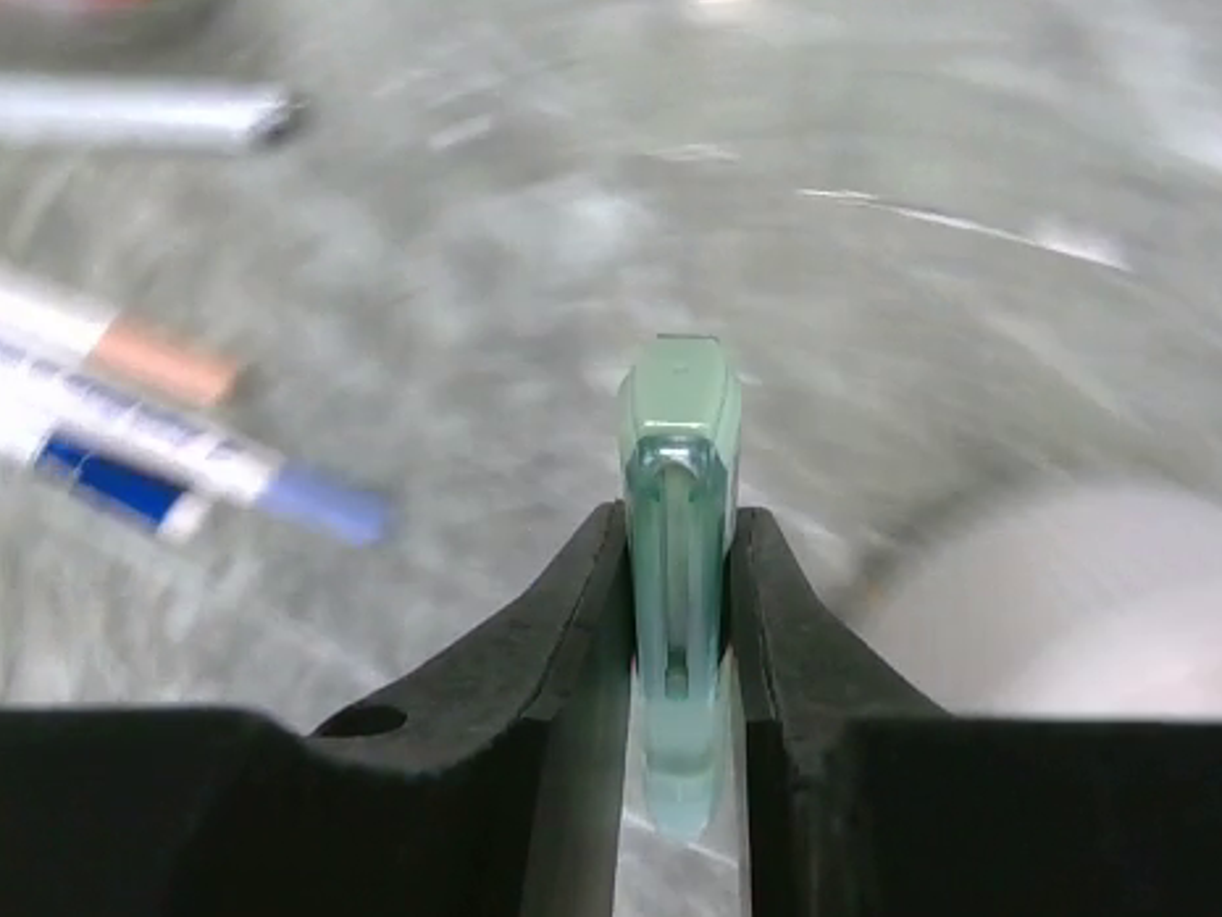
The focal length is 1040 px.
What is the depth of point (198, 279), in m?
0.252
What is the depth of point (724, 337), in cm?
27.0
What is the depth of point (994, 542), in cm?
26.9
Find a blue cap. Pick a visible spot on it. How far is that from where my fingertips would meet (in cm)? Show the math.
Where the fingertips would meet: pixel (681, 530), depth ≈ 14.9 cm
Blue cap: pixel (316, 500), depth ≈ 26.5 cm
Ahead = object depth - fingertip depth = 26.5 - 14.9 = 11.6 cm
Right of the fingertips ≈ -9.8 cm
Down from the fingertips ≈ 0.7 cm
Straight-line distance = √(ahead² + right² + down²) = √(11.6² + (-9.8)² + 0.7²) = 15.2 cm
